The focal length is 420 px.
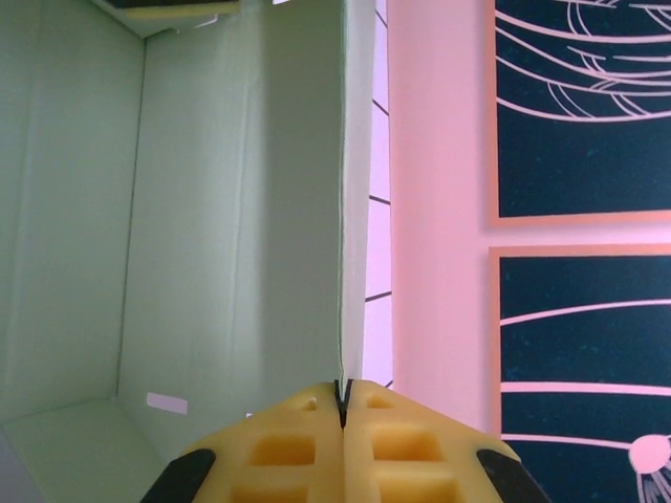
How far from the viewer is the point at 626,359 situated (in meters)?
0.406

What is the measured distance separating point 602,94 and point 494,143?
0.359ft

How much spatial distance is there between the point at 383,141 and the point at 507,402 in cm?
31.6

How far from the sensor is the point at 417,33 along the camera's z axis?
48.7 cm

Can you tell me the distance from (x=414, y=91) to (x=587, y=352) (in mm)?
344

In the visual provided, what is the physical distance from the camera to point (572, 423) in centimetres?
42.6

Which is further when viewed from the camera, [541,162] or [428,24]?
[428,24]

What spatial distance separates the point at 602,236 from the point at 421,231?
0.183m

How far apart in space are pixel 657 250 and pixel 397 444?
17.47 inches

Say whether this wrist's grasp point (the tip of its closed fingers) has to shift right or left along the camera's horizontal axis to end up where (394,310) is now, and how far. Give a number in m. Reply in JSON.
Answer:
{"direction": "right", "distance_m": 0.068}

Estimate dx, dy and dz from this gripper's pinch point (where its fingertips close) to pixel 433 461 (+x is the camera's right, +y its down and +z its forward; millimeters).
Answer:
(13, -2, -29)

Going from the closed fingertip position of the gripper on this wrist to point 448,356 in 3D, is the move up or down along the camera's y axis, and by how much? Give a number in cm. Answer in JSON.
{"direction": "down", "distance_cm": 8.2}

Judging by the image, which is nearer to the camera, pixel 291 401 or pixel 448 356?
pixel 291 401

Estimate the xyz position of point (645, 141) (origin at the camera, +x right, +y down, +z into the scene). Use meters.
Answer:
(0.302, -0.111, 0.399)

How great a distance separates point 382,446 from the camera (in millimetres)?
70

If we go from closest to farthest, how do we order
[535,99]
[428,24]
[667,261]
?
1. [667,261]
2. [535,99]
3. [428,24]

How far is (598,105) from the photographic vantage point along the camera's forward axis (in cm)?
41.5

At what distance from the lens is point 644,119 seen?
399 millimetres

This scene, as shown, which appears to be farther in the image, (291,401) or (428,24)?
(428,24)

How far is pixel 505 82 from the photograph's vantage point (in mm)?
450

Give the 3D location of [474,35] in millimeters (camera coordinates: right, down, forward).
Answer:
(157, -249, 462)

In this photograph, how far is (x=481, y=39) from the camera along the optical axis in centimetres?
45.9

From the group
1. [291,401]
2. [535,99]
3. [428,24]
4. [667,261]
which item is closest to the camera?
[291,401]

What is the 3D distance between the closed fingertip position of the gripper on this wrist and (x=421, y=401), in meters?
0.432

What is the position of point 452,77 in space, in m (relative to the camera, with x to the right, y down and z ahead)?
(0.134, -0.205, 0.472)

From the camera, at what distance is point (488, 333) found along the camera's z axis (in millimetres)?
460

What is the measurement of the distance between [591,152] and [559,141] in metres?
0.032
